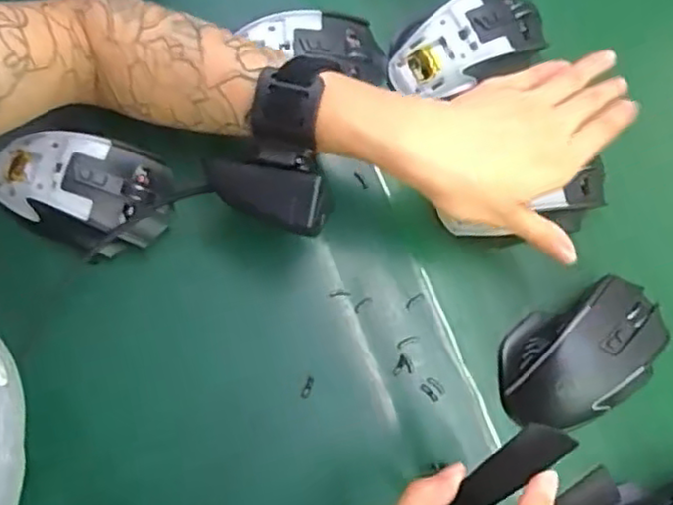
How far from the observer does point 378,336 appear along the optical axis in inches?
17.23

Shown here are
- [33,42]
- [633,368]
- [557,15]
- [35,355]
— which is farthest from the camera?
[557,15]

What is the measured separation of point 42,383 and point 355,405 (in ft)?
0.626

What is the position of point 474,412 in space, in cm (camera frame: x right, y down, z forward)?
(8.9, 10.4, 43.7)

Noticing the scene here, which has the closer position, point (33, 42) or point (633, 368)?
point (33, 42)

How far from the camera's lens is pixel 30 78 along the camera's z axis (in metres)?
0.323

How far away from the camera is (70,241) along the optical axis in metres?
0.416

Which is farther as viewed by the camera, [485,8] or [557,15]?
[557,15]

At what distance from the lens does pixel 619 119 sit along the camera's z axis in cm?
40.9

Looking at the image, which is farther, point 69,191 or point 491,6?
point 491,6

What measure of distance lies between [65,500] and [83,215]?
0.172m

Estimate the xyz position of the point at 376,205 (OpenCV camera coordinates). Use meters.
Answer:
(0.030, -0.035, 0.503)

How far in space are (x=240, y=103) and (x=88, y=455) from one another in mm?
228

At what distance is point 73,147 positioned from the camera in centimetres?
40.2

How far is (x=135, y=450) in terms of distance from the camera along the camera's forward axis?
1.315 ft

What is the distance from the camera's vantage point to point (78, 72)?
0.362 metres

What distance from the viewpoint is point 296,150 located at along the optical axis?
14.74 inches

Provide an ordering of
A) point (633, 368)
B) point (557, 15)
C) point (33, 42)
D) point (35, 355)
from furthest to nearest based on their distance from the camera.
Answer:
point (557, 15) > point (633, 368) > point (35, 355) > point (33, 42)

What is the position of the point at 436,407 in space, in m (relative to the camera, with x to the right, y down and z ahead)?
(0.065, 0.100, 0.435)

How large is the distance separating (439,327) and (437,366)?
26 millimetres

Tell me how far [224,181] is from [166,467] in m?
0.179

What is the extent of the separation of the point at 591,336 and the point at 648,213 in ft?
1.692

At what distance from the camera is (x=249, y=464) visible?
414 mm
